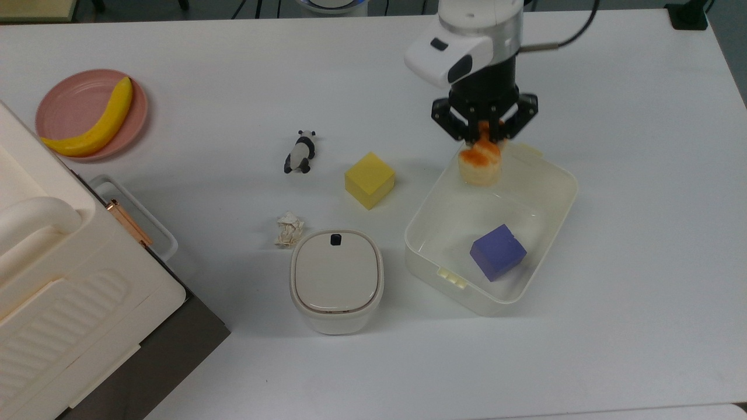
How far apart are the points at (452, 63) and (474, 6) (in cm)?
5.7
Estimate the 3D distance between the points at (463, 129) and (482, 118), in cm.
3.8
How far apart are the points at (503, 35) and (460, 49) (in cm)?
4.7
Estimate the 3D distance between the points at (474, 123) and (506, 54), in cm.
12.1
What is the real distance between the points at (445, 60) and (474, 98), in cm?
8.6
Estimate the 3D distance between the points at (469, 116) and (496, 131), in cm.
4.7
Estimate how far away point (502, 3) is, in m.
0.51
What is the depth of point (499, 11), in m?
0.51
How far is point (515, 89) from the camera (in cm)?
63.5
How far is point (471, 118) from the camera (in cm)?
65.3
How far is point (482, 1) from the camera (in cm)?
50.2
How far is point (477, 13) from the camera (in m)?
0.51
